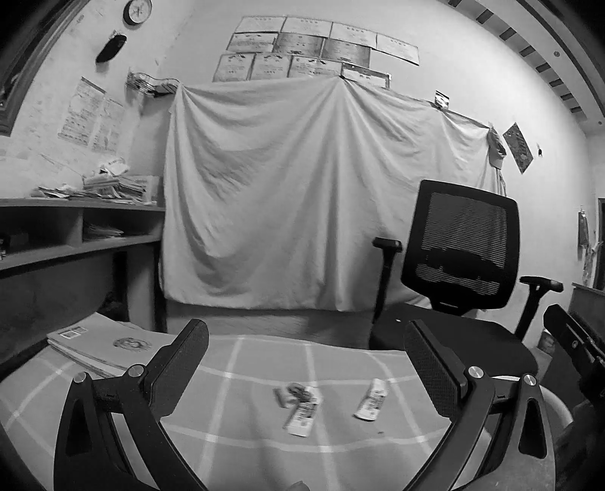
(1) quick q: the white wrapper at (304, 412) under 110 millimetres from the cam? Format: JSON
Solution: {"estimate": false}
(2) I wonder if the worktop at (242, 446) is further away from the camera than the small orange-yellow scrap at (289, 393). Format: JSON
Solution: {"estimate": false}
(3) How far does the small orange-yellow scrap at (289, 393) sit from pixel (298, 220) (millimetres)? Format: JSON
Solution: {"estimate_mm": 842}
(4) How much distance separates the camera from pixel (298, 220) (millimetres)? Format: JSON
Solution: {"estimate_mm": 1012}
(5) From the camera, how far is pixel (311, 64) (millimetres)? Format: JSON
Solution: {"estimate_mm": 931}
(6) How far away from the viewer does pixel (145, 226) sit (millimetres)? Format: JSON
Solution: {"estimate_mm": 887}
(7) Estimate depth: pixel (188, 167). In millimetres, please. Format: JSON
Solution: {"estimate_mm": 932}
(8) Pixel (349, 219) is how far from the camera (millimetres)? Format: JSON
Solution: {"estimate_mm": 1002}
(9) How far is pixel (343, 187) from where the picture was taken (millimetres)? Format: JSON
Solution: {"estimate_mm": 981}
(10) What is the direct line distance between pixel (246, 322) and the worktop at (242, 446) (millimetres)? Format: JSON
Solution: {"estimate_mm": 976}
